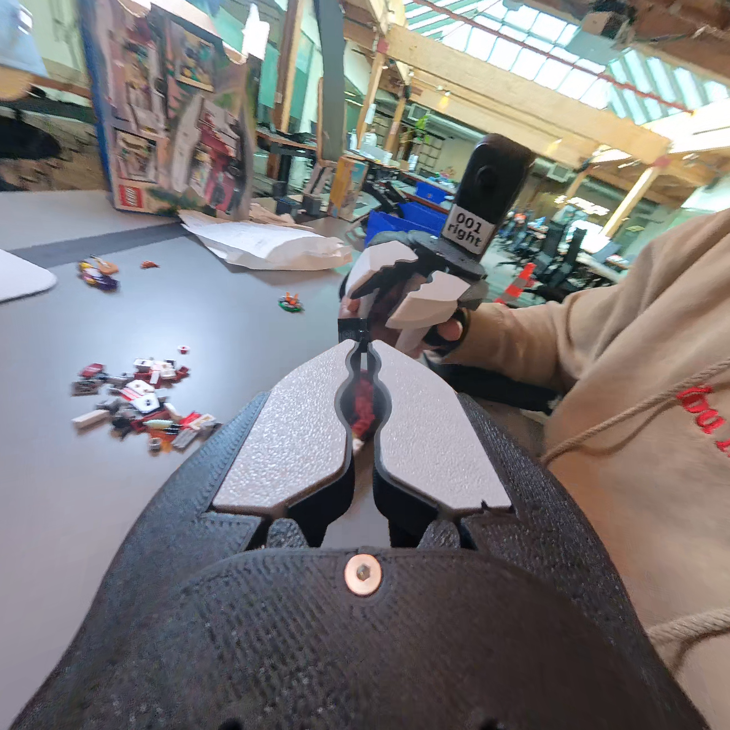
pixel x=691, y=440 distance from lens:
19 centimetres
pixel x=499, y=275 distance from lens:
415 centimetres
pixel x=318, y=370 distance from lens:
11 centimetres
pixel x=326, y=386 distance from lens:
10 centimetres
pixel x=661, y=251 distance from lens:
27 centimetres
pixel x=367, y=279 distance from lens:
18 centimetres
